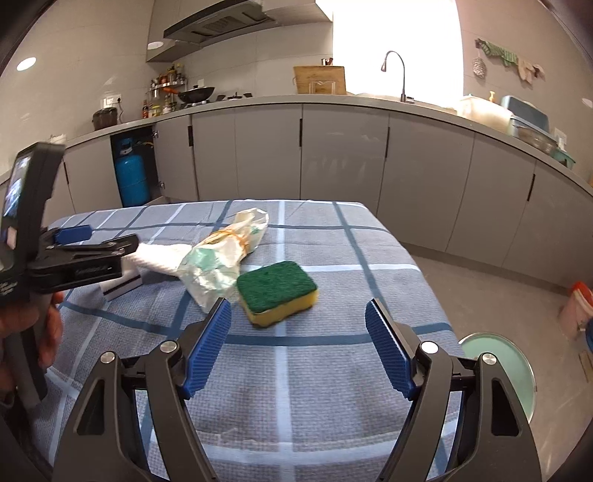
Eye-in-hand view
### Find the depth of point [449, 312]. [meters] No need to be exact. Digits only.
0.81

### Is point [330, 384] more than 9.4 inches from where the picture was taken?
Nope.

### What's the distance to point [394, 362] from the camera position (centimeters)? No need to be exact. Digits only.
7

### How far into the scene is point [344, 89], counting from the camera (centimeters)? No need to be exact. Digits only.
123

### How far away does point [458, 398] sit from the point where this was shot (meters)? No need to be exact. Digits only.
0.12

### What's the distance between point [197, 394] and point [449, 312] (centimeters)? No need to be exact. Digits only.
101

